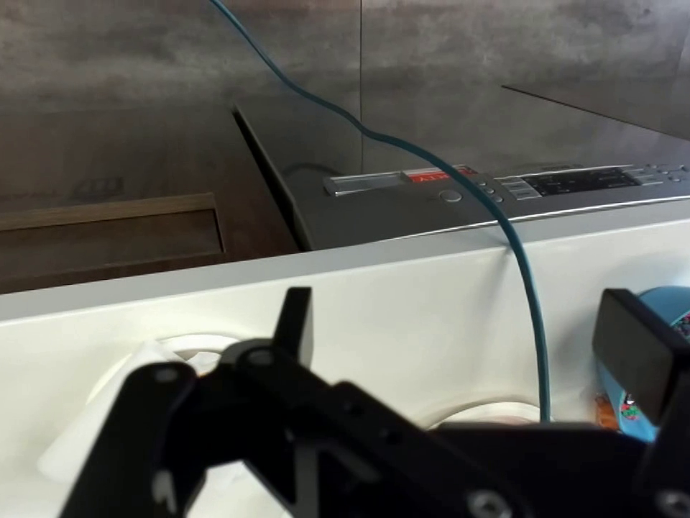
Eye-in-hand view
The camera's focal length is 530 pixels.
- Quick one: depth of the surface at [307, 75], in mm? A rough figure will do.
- approximately 1215 mm
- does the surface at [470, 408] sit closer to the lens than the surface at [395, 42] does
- yes
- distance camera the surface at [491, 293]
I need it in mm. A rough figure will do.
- approximately 452 mm
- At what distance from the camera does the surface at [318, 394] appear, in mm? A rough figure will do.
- approximately 96 mm
